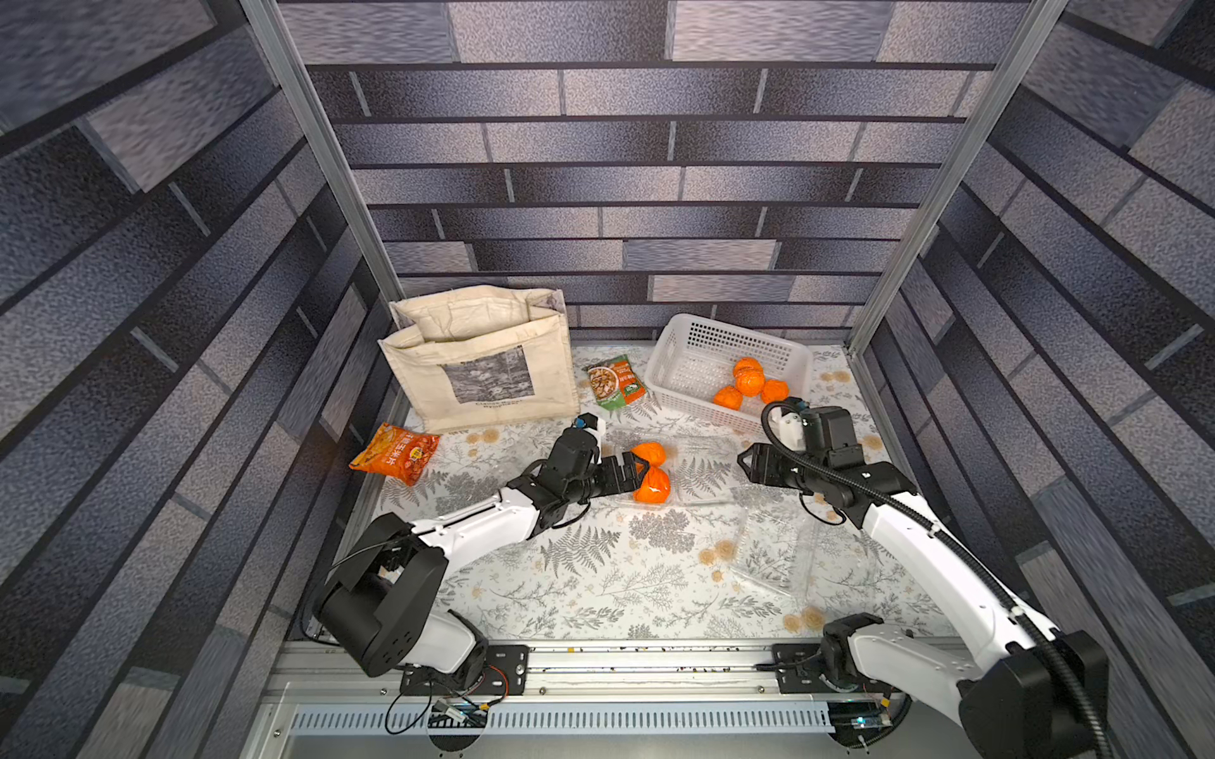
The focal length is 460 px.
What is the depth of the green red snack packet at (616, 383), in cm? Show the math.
Opposite edges: (604, 360), (627, 406)
Real size ~ 13.1 cm
Size in pixels = sqrt((627 - 604)**2 + (406 - 360)**2) = 51 px
Distance = focal length * real size / size in pixels = 460 * 13.1 / 51 = 118.2 cm
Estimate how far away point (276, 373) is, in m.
0.754
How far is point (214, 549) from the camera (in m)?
0.638
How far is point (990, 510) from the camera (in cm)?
82.3
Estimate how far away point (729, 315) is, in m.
1.219
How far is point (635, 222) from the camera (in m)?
1.017
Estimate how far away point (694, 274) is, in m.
1.106
